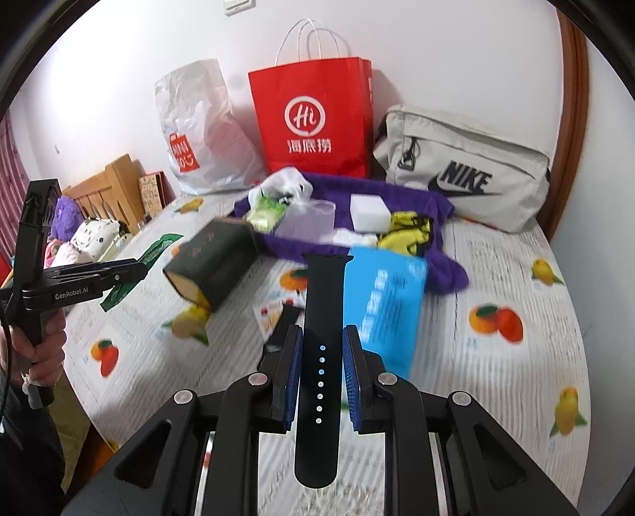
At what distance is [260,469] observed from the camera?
0.525 feet

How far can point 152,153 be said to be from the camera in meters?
0.705

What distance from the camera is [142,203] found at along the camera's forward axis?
82.7cm

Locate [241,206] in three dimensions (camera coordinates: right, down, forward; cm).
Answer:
(-14.6, -11.3, 41.1)

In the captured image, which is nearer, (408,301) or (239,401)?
(239,401)

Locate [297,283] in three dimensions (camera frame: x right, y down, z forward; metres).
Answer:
(-0.034, 0.017, 0.319)

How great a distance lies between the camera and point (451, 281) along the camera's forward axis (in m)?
0.274

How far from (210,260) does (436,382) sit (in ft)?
0.936

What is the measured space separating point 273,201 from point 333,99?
226 mm

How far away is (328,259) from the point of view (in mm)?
151

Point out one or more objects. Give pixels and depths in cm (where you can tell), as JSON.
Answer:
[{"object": "white sponge", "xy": [368, 212], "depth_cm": 33.8}, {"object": "dark tin box", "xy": [216, 263], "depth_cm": 27.7}, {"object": "black watch strap", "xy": [322, 317], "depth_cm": 12.8}, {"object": "green packet", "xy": [157, 249], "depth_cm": 22.1}, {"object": "clear pouch", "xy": [310, 218]}]

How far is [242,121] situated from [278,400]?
2.257ft

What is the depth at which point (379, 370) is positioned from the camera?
3.48 inches

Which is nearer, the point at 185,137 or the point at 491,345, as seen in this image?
the point at 491,345

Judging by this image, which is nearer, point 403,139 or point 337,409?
point 337,409

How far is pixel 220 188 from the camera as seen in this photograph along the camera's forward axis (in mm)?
515

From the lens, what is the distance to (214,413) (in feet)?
0.210

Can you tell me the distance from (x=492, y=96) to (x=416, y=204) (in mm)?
347
